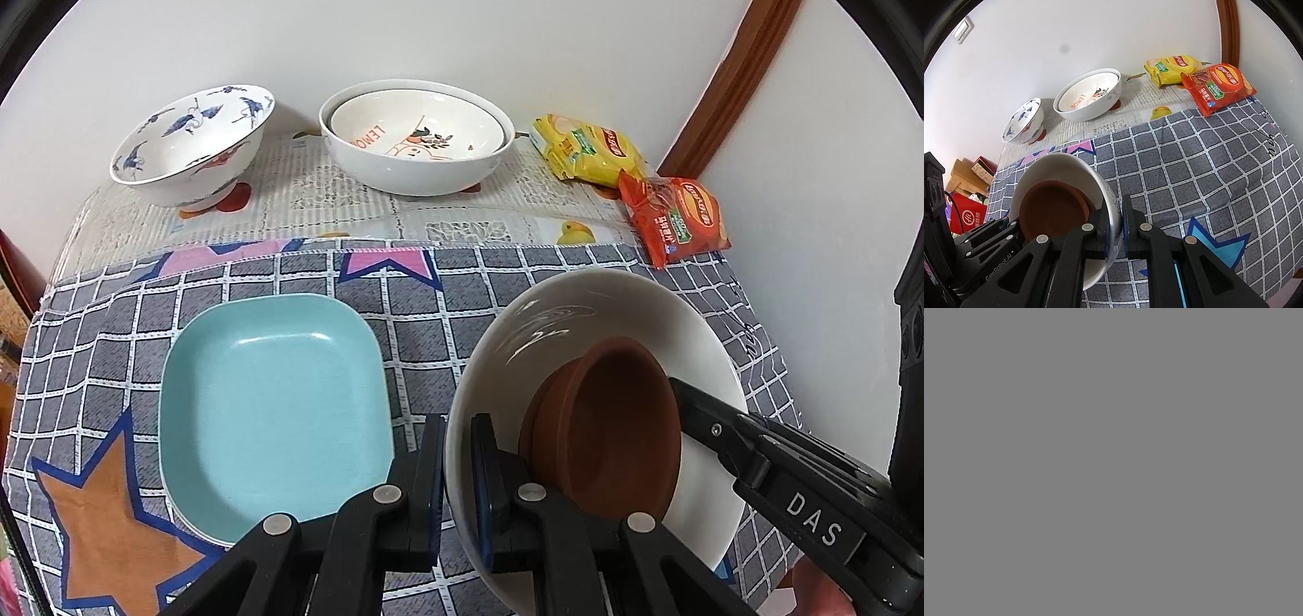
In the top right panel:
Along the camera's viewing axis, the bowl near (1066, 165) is 13cm out.
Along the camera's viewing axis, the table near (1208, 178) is 21cm out.
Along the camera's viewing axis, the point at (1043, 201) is 12cm out.
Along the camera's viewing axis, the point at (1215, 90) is 23cm out.
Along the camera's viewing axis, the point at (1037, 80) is 38cm out.
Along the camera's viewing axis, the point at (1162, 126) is 28cm out.
